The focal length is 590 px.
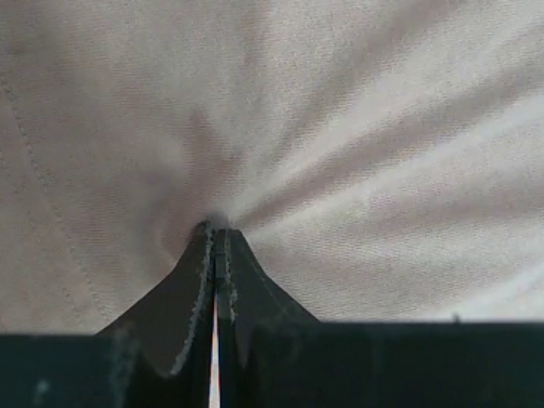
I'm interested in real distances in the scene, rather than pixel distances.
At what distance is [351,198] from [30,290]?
3.41 inches

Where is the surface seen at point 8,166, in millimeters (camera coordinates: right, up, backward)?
(-63, 9, -135)

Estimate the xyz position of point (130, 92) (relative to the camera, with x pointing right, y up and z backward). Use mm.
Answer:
(-33, 26, -131)

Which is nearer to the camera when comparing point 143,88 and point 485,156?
point 143,88

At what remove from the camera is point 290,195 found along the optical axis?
0.149 m

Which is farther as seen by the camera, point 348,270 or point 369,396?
point 348,270

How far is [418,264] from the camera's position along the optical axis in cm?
16.4

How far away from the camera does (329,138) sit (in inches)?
5.63

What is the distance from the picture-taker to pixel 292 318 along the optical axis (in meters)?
0.088

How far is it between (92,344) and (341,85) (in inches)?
4.44

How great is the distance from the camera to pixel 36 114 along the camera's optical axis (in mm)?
130

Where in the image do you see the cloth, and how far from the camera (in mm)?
(381, 27), 133 mm

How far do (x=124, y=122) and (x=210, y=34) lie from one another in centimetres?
2.9

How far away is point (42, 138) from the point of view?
0.133 meters

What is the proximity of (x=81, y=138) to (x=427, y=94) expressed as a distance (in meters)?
0.083

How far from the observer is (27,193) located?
0.138 meters

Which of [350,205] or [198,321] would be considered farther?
[350,205]

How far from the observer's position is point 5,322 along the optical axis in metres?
0.152
